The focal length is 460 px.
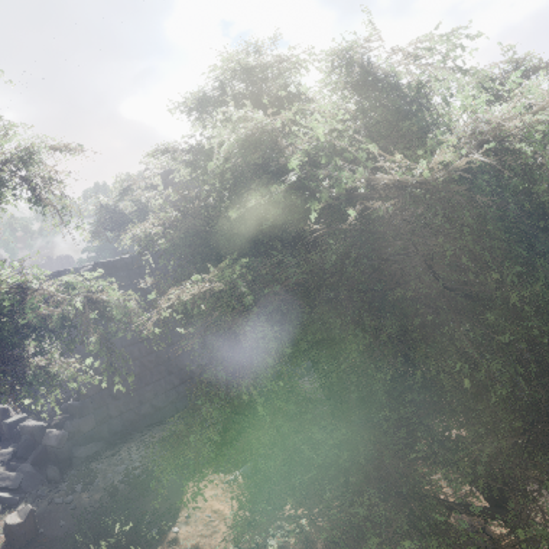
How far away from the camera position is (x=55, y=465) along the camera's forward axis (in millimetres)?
10876

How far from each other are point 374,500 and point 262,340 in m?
1.61

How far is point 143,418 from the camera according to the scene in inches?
504

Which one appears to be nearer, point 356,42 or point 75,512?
point 356,42

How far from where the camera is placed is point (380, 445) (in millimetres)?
4770

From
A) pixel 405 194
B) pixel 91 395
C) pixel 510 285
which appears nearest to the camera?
pixel 405 194

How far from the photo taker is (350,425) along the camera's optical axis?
5.11 metres

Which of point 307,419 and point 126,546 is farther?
point 126,546

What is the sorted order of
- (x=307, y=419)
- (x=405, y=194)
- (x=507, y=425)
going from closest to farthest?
(x=405, y=194), (x=507, y=425), (x=307, y=419)

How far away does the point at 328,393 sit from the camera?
649cm

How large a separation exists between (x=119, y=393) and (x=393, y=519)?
32.5 feet

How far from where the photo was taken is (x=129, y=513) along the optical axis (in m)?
8.99

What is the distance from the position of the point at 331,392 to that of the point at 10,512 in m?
7.80

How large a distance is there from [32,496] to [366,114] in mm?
10547

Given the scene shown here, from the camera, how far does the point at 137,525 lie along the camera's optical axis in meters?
8.45

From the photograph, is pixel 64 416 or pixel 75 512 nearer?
pixel 75 512

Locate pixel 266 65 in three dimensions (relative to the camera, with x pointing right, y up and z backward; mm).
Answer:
(-147, 3415, -7534)

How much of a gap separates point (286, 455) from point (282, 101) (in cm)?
582

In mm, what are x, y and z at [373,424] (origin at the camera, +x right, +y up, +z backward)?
(1115, -1707, -5359)

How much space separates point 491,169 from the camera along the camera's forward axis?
2865mm

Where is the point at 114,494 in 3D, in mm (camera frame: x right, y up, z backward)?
(-3378, -4636, -9607)

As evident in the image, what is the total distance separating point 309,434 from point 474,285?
2.19 meters

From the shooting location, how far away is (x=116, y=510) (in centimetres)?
879
